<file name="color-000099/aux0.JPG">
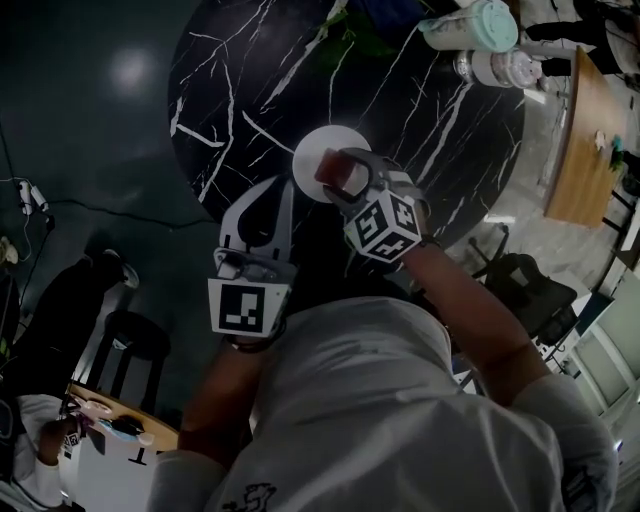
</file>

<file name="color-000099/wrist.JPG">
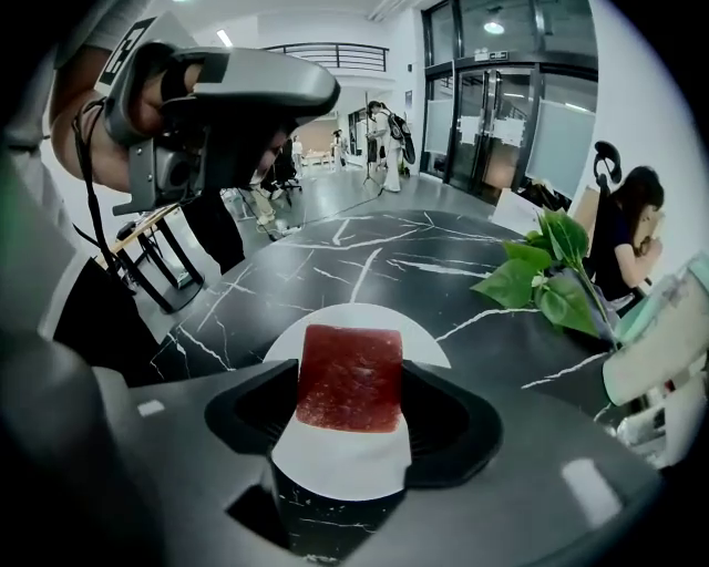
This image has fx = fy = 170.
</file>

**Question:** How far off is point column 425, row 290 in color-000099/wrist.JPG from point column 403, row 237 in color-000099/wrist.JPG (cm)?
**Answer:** I get 12.3 cm.

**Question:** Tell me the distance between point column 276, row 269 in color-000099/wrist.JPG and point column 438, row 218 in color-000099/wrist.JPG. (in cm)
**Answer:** About 33.9 cm apart.

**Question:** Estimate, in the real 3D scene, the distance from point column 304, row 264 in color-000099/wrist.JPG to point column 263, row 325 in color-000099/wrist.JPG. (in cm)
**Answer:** That's roughly 10.7 cm.

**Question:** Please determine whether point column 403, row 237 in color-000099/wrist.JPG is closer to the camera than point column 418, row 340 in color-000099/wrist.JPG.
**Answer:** Nope

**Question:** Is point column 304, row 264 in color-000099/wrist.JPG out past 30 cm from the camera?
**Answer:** Nope

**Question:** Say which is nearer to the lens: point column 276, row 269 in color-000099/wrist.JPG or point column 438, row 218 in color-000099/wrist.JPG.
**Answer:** That would be point column 276, row 269 in color-000099/wrist.JPG.

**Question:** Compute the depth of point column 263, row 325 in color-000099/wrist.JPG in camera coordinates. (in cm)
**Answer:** Its depth is about 17.2 cm.

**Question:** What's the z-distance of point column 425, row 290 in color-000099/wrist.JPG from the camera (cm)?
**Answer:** That's 19.3 cm.

